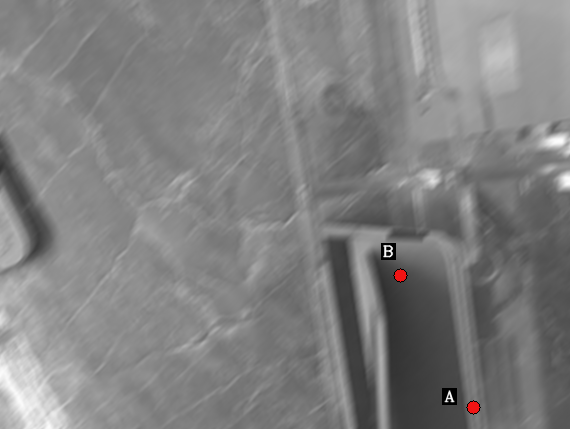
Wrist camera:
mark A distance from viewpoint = 0.10 m
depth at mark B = 0.11 m
